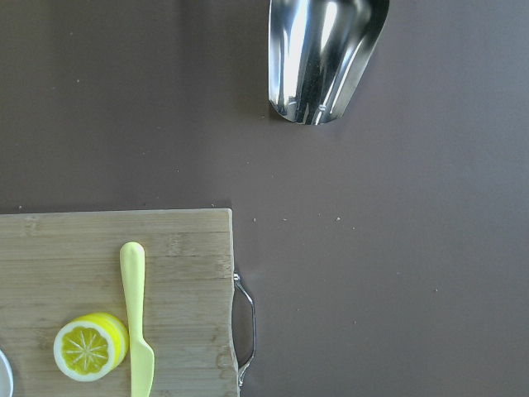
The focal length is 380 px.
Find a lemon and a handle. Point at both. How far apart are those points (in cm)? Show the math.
Lemon: at (91, 345), depth ≈ 35.0 cm
Handle: at (131, 252), depth ≈ 35.1 cm
Gap across the image ≈ 9.2 cm
Depth gap = 35.1 - 35.0 = 0.1 cm
Straight-line distance = sqrt(gap across the image^2 + depth gap^2) = sqrt(9.2^2 + 0.1^2) = 9.2 cm
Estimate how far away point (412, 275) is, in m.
0.376
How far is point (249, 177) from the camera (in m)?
0.366
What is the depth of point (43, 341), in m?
0.368
